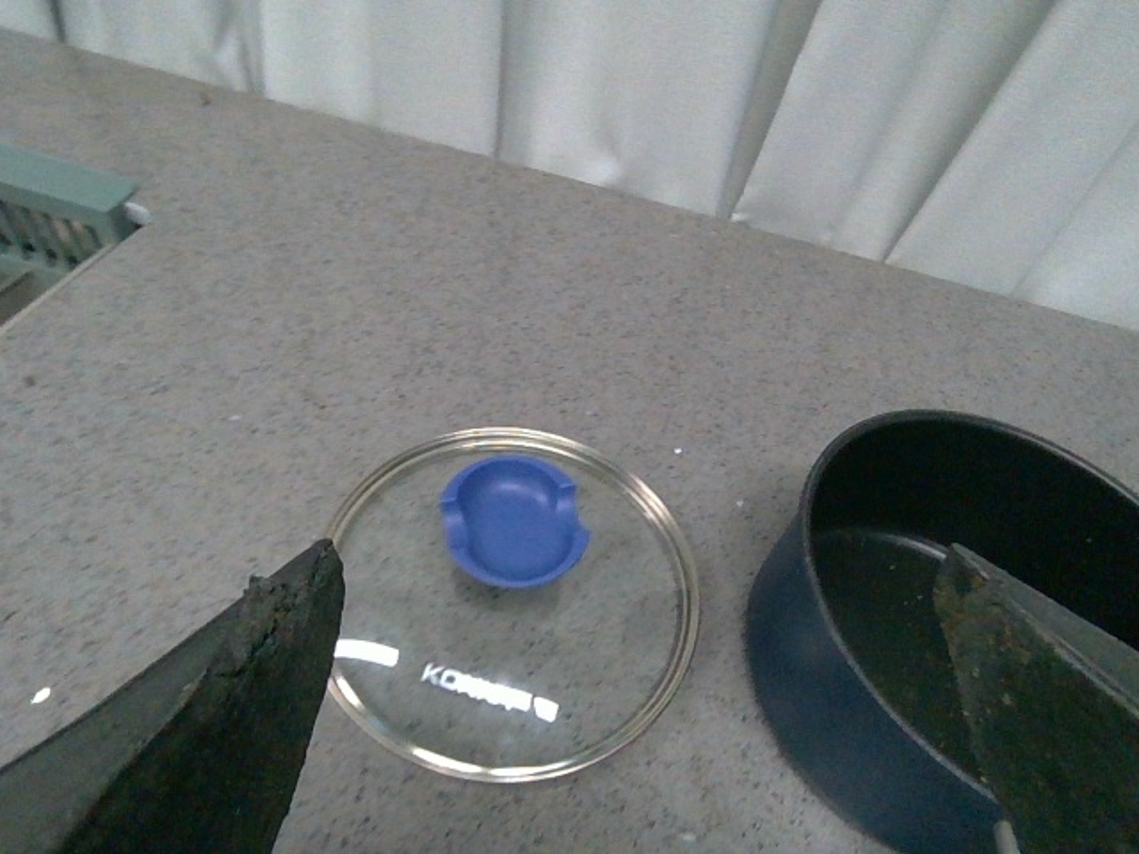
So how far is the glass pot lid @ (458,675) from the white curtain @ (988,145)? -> 47.0 cm
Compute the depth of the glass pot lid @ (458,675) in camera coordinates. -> 28.3 cm
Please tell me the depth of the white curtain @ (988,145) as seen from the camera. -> 46.5 cm
